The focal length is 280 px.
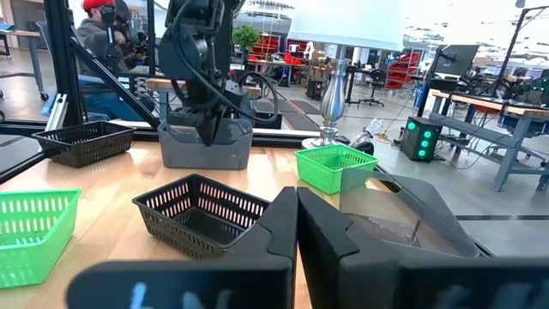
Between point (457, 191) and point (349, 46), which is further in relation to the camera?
point (457, 191)

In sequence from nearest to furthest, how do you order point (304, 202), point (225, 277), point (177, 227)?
1. point (225, 277)
2. point (304, 202)
3. point (177, 227)

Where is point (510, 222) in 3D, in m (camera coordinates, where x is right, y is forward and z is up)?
(1.903, 2.202, -0.545)

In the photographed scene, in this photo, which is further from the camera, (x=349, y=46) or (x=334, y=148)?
(x=334, y=148)

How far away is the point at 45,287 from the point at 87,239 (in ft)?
0.27

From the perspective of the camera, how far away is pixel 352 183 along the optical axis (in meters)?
0.48

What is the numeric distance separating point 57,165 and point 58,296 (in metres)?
0.38

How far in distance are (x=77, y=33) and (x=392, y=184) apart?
76.6cm

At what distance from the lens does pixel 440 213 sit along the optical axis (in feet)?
1.28

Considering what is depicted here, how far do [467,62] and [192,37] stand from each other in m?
3.15

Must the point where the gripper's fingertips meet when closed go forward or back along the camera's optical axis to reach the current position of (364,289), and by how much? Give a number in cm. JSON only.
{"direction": "back", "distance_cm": 5.7}

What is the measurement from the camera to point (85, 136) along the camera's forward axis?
642mm

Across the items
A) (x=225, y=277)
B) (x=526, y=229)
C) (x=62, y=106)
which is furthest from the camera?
(x=526, y=229)

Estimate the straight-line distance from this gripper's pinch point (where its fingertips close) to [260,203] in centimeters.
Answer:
27.9

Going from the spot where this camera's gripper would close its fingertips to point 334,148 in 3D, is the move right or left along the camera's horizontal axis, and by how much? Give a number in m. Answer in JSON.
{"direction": "right", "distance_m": 0.134}

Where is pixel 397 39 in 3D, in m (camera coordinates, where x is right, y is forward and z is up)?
(0.253, 0.562, 0.235)

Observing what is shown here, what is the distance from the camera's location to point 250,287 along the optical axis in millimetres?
35

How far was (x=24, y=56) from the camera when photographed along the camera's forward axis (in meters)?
4.01

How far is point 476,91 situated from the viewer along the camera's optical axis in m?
2.83

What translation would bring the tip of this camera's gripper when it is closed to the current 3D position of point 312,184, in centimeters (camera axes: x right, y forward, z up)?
(7.0, 46.2, -4.2)

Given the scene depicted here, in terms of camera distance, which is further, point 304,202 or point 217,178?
point 217,178

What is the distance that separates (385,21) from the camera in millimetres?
540

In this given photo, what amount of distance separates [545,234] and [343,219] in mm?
2932

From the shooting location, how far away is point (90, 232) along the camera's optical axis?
37.1 centimetres

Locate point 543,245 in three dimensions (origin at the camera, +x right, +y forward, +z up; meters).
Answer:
(1.914, 1.954, -0.646)

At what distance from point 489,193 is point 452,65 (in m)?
1.33

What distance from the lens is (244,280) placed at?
34 mm
